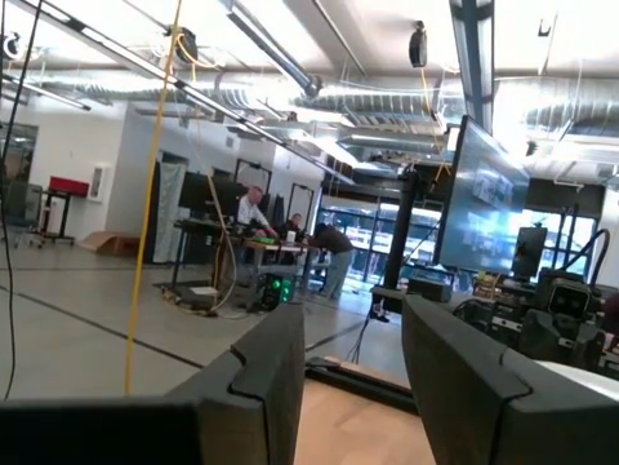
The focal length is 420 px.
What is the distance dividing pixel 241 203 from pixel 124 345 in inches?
86.72

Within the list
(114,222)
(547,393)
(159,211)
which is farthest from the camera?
(114,222)

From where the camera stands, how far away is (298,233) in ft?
18.346

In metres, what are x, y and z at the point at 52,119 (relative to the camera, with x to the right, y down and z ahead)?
(-3.788, -1.662, 6.131)

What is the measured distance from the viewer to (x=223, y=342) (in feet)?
11.978

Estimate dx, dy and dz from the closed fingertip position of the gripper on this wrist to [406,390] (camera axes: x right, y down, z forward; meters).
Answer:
(0.177, 0.284, 0.689)

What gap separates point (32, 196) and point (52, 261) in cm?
125.7

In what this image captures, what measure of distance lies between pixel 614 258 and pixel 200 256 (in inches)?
198.13

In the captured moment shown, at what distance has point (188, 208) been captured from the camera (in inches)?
182.62

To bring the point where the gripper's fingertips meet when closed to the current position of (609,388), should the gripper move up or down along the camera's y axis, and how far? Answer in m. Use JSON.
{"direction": "down", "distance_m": 0.097}

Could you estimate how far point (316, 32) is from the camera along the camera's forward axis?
3863 millimetres

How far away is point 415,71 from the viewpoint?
4.204m

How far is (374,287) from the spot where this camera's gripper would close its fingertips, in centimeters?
131.4

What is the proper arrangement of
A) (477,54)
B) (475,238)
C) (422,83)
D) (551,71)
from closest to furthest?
(475,238), (477,54), (551,71), (422,83)

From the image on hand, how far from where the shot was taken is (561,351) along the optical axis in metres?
0.520

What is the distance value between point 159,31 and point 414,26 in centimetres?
257.8

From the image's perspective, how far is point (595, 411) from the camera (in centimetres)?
4.3

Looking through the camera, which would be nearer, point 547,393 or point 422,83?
point 547,393

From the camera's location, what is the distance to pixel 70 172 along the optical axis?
6.117 m

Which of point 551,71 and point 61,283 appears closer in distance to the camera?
point 551,71

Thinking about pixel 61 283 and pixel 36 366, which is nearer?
pixel 36 366

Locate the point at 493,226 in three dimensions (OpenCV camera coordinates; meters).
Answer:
(0.624, -0.020, 1.411)

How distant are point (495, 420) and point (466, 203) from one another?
1.227 m

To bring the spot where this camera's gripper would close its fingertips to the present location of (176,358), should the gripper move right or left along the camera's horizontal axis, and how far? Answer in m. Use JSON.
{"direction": "left", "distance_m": 1.010}

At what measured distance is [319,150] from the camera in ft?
18.936

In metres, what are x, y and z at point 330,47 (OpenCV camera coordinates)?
(0.206, -1.785, 4.035)

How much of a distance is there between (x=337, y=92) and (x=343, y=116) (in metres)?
0.548
